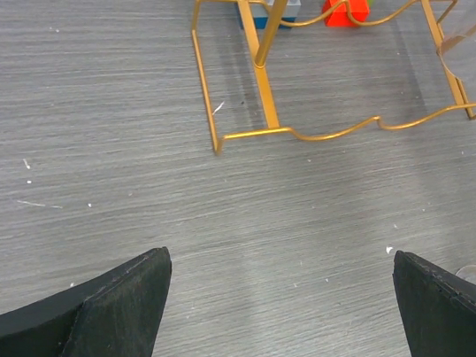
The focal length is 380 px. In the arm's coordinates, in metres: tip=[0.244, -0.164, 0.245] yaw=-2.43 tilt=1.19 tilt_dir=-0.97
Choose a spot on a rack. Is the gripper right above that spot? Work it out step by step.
Rack: pixel (260, 46)
Spot straight below the gripper: (215, 304)
Offset right in the picture ~ 0.019 m
Offset up in the picture ~ 0.230 m
Picture right, in the arm's axes = (cos(yaw), sin(yaw)) = (cos(-2.43), sin(-2.43)) = (-0.757, -0.653)
Picture up, in the arm's axes = (-sin(yaw), cos(yaw)) = (0.653, -0.757)
Move = offset right * picture right + offset up * picture up = 0.019 * (-0.757, -0.653) + 0.230 * (0.653, -0.757) = (0.136, -0.187) m
New position = tip + move = (0.244, -0.164) + (0.136, -0.187) = (0.380, -0.351) m
Length of the move = sqrt(0.136**2 + (-0.187)**2) = 0.231 m
Lined up (within 0.02 m)? 0.231 >= 0.02, so no
